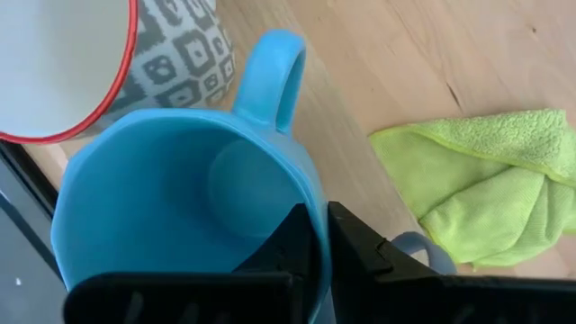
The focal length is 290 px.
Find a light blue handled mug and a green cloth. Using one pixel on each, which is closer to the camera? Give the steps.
Light blue handled mug: at (186, 183), depth ≈ 14.0 cm
Green cloth: at (481, 169), depth ≈ 28.9 cm
Compare the depths: 14.0 < 28.9
Answer: light blue handled mug
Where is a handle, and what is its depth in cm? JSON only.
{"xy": [265, 103], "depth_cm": 9.3}
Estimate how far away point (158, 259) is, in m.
0.120
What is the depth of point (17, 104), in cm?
9.9
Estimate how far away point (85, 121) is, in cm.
9.2
